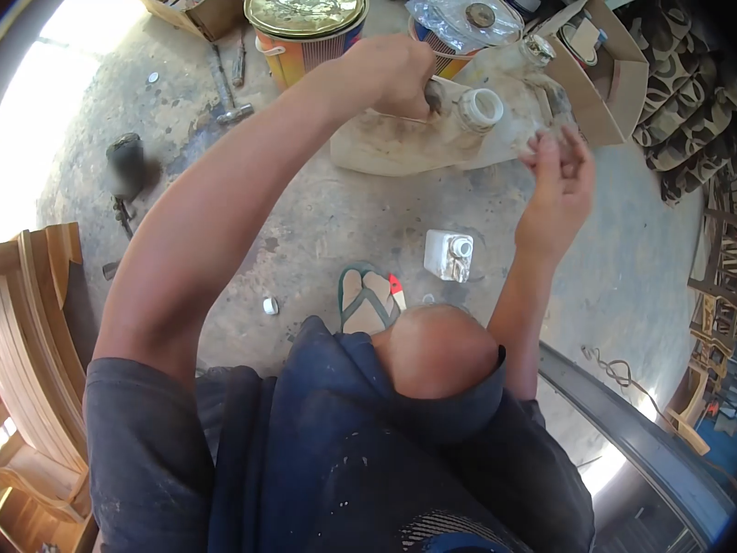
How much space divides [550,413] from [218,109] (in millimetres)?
1399

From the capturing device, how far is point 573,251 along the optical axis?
68.3 cm

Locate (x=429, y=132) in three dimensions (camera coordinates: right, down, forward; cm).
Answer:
(7.1, -16.7, 29.4)

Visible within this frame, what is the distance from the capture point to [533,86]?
0.286 meters

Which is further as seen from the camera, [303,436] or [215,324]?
[215,324]

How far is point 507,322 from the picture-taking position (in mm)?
291

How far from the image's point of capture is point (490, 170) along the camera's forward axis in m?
0.588

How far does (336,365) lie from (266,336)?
1.365 ft

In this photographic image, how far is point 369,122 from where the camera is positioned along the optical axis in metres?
0.279

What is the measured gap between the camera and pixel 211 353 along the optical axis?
575mm

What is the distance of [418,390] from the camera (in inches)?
7.11

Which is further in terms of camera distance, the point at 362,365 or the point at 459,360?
the point at 362,365

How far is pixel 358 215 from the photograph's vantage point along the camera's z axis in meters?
0.572

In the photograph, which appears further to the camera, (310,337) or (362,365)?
(310,337)

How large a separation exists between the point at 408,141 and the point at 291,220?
1.064ft

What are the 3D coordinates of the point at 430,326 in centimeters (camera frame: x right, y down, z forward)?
(4.7, 3.7, 20.8)

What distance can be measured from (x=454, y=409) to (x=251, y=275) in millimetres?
503

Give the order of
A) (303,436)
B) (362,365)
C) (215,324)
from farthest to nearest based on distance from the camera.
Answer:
(215,324) → (362,365) → (303,436)

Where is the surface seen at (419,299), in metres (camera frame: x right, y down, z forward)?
(0.116, 0.053, 0.641)

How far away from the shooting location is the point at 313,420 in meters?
0.189

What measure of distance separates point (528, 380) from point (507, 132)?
333 mm

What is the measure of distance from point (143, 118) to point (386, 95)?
2.089ft

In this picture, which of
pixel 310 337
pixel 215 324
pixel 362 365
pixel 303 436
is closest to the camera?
pixel 303 436
